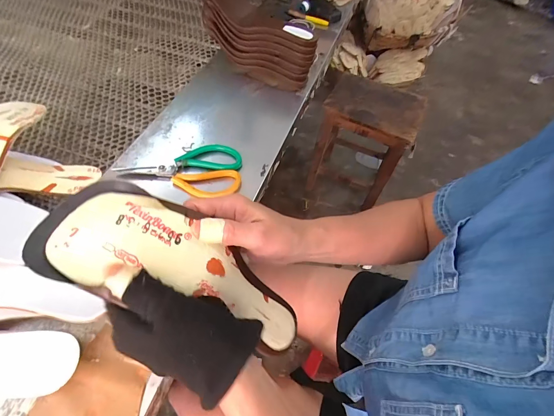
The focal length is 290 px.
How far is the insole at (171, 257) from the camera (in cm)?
25.0
